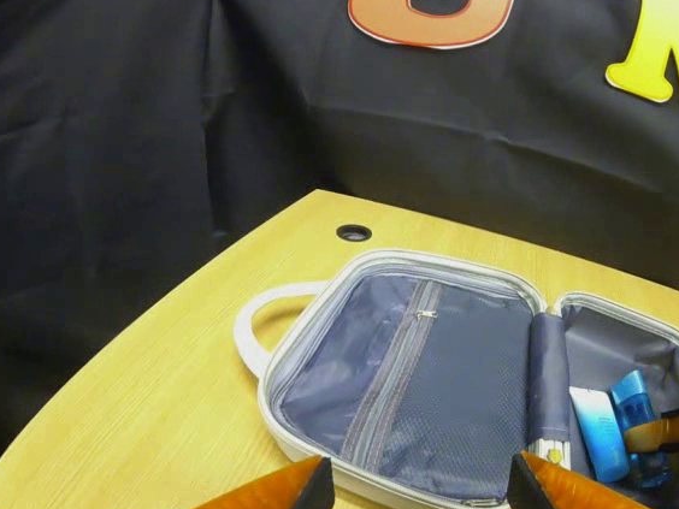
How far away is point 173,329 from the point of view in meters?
0.354

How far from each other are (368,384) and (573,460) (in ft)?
0.648

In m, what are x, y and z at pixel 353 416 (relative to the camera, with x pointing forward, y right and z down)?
(0.239, 0.005, 0.124)

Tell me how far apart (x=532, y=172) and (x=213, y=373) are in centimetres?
54.3

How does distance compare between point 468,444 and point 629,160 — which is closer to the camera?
point 468,444

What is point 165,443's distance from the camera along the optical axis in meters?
0.240

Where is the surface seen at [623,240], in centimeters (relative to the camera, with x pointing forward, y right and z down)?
(51.5, 47.1, -4.4)

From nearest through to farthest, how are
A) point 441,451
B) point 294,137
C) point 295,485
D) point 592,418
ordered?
point 295,485, point 441,451, point 592,418, point 294,137

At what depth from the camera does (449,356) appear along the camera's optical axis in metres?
0.294

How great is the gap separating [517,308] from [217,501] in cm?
34.5

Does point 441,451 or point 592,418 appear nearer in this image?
point 441,451

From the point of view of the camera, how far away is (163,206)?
2.073ft

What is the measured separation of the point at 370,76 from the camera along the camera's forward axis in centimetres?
56.4

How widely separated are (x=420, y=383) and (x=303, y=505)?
185 mm

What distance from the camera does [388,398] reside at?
25.4 centimetres

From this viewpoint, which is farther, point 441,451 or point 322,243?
point 322,243

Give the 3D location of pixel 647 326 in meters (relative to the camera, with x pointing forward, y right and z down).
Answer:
(0.319, 0.342, 0.084)

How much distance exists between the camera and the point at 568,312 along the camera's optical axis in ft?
1.167

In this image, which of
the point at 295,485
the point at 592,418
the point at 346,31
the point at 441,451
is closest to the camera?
the point at 295,485

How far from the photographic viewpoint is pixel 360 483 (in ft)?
0.623

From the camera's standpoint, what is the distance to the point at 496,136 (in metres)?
0.536

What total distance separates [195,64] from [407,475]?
2.347ft

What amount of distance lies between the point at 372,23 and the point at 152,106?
0.381 m
